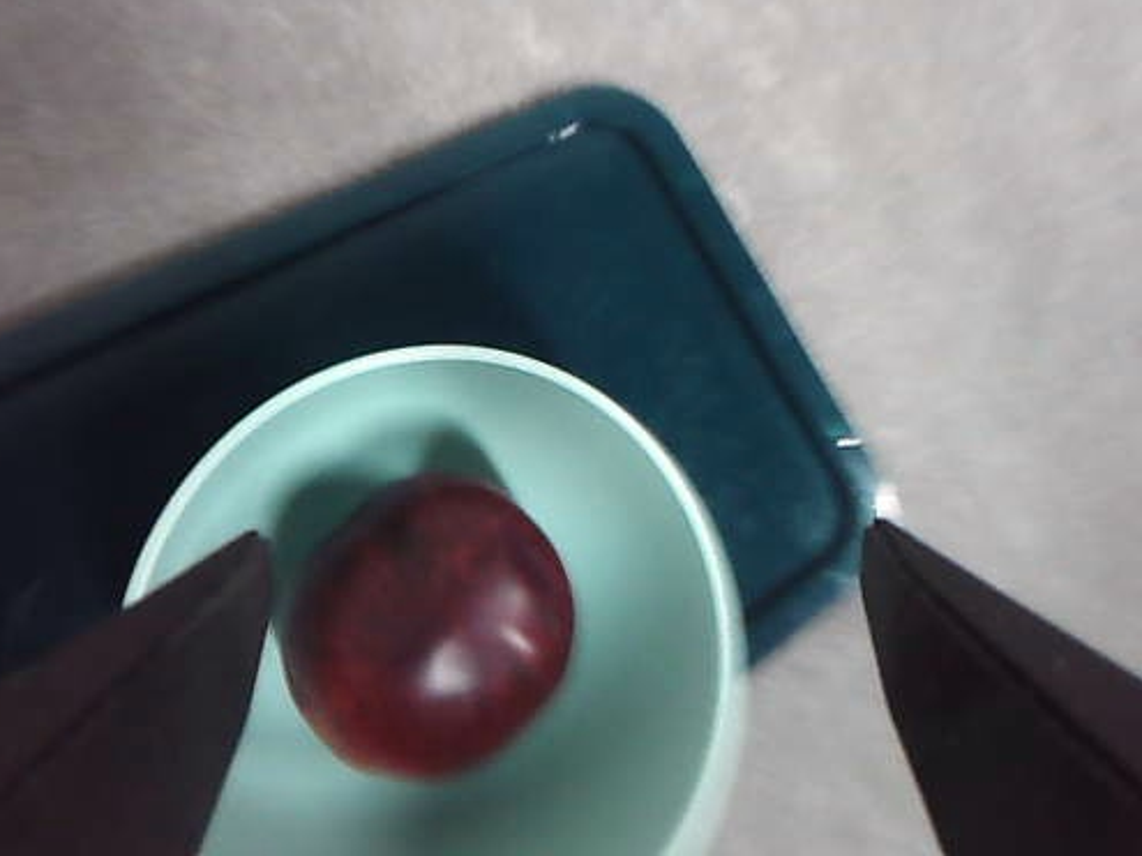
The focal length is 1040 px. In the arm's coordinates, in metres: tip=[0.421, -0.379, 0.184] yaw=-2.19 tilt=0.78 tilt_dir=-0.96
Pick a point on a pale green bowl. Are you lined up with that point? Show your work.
Pale green bowl: at (672, 511)
Where the gripper would land if lowered vertically: (421, 617)
Offset right in the image ≈ 0.053 m
Offset up in the image ≈ 0.023 m
Image right, in the arm's axes = (cos(yaw), sin(yaw)) = (cos(-2.19), sin(-2.19)) = (-0.580, -0.814)
Image up, in the arm's axes = (-sin(yaw), cos(yaw)) = (0.814, -0.580)
Move = offset right × image right + offset up × image up = 0.053 × (-0.580, -0.814) + 0.023 × (0.814, -0.580) = (-0.012, -0.056) m
Goal = tip + move = (0.421, -0.379) + (-0.012, -0.056) = (0.409, -0.435) m
Length of the move = √((-0.012)² + (-0.056)²) = 0.057 m
Lined up (within 0.02 m)? 0.057 ≥ 0.02, so no
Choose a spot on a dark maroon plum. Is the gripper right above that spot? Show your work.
Dark maroon plum: at (430, 624)
Where the gripper would land if lowered vertically: (421, 617)
Offset right in the image ≈ 0.002 m
Offset up in the image ≈ -0.001 m
Image right, in the arm's axes = (cos(yaw), sin(yaw)) = (cos(-2.19), sin(-2.19)) = (-0.580, -0.814)
Image up, in the arm's axes = (-sin(yaw), cos(yaw)) = (0.814, -0.580)
Move = offset right × image right + offset up × image up = 0.002 × (-0.580, -0.814) + (-0.001) × (0.814, -0.580) = (-0.002, -0.001) m
Goal = tip + move = (0.421, -0.379) + (-0.002, -0.001) = (0.419, -0.380) m
Length of the move = √((-0.002)² + (-0.001)²) = 0.002 m
Lined up (within 0.02 m)? 0.002 < 0.02, so yes
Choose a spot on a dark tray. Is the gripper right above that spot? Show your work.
Dark tray: at (621, 254)
Where the gripper would land if lowered vertically: (421, 617)
Offset right in the image ≈ 0.061 m
Offset up in the image ≈ 0.105 m
Image right, in the arm's axes = (cos(yaw), sin(yaw)) = (cos(-2.19), sin(-2.19)) = (-0.580, -0.814)
Image up, in the arm's axes = (-sin(yaw), cos(yaw)) = (0.814, -0.580)
Move = offset right × image right + offset up × image up = 0.061 × (-0.580, -0.814) + 0.105 × (0.814, -0.580) = (0.050, -0.111) m
Goal = tip + move = (0.421, -0.379) + (0.050, -0.111) = (0.471, -0.490) m
Length of the move = √(0.050² + (-0.111)²) = 0.122 m
Lined up (within 0.02 m)? 0.122 ≥ 0.02, so no
